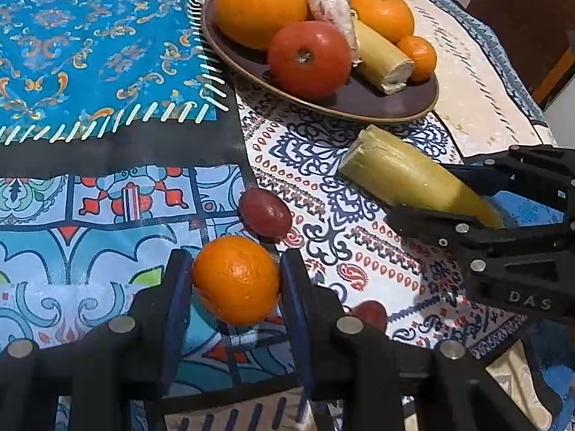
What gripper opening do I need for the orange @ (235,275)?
3.2 centimetres.
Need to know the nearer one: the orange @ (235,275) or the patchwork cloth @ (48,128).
The orange.
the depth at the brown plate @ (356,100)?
22.4 centimetres.
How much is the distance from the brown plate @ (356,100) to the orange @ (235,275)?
16.3 centimetres.
